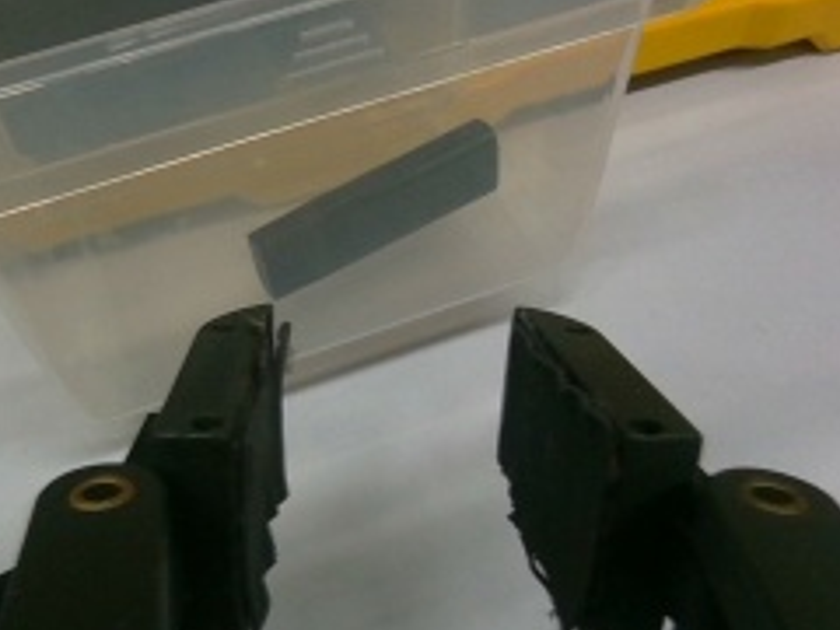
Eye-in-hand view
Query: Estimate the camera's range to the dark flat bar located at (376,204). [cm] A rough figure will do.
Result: I'd estimate 14 cm.
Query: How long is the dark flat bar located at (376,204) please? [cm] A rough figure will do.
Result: I'd say 5 cm.
